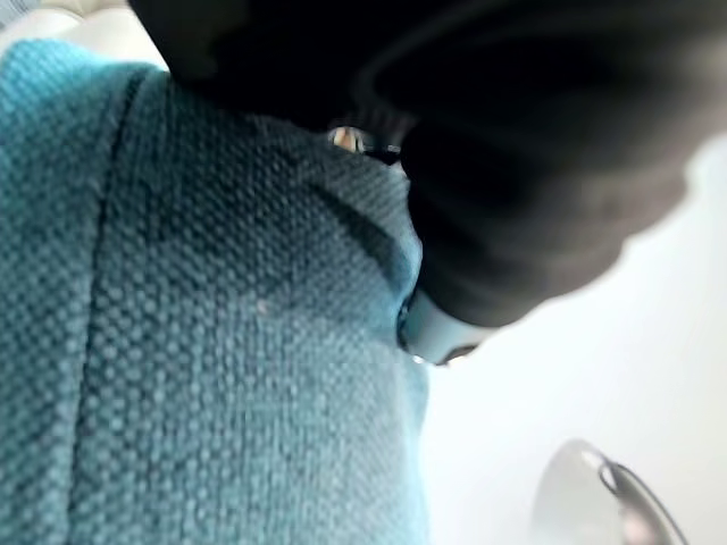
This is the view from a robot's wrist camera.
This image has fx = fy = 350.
Taking depth into account, point (374, 517) and point (140, 152) are 106 mm apart.
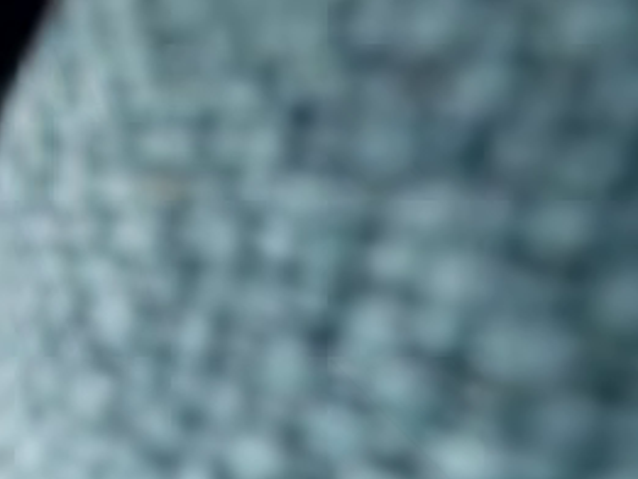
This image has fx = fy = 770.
Taking depth into account, point (289, 245) and point (118, 448) are 16 mm apart.
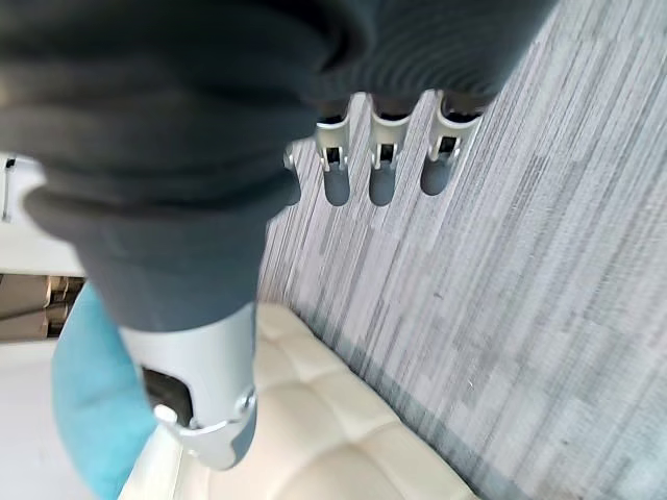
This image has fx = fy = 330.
Taking depth into account, point (503, 294) and point (392, 438) are 376 mm apart.
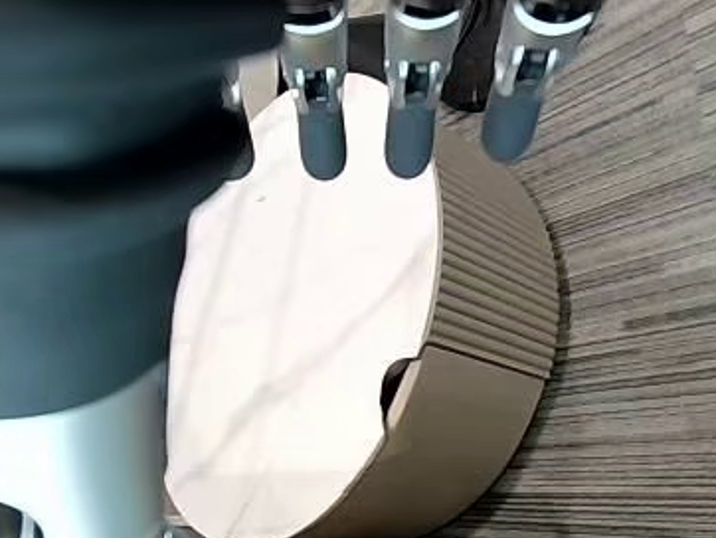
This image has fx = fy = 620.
Taking depth into account, point (360, 461) and point (655, 167) are 495 mm apart.
